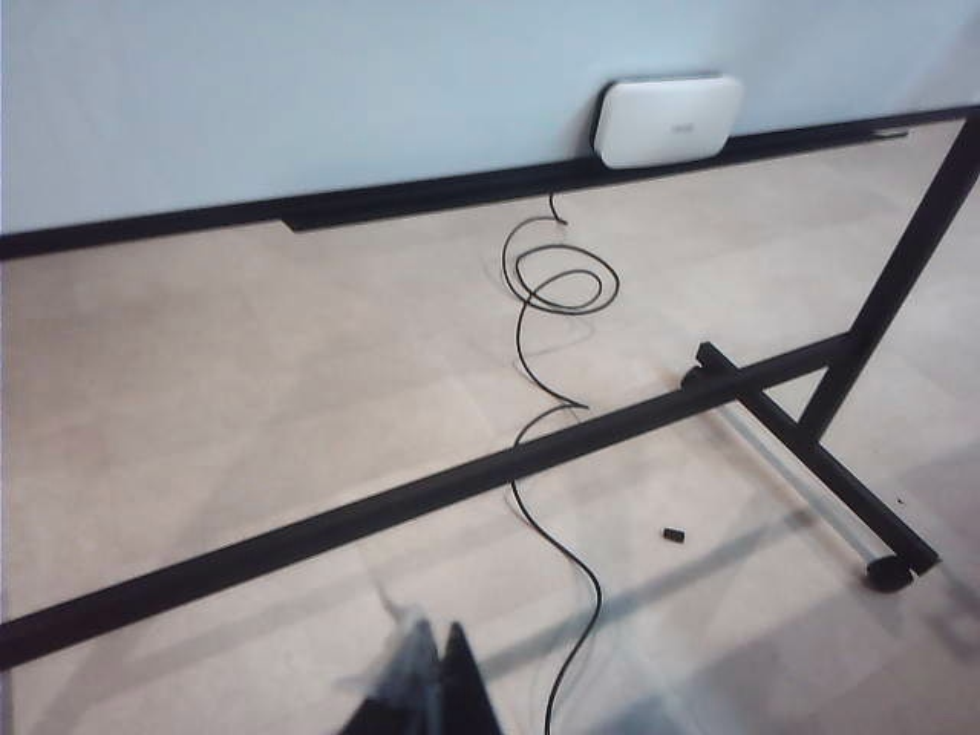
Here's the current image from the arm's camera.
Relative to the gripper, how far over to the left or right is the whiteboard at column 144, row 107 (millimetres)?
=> 193 left
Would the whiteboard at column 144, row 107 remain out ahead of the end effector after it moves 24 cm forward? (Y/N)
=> Y
